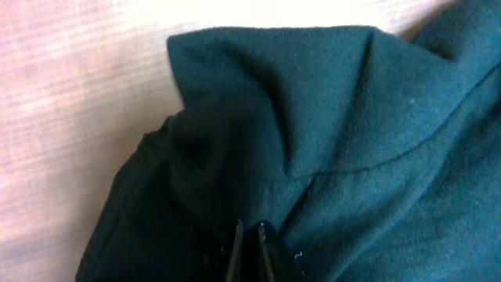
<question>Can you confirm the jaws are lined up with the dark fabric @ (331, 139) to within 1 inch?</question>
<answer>nope</answer>
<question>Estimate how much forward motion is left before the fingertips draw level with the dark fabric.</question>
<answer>0.9 inches</answer>
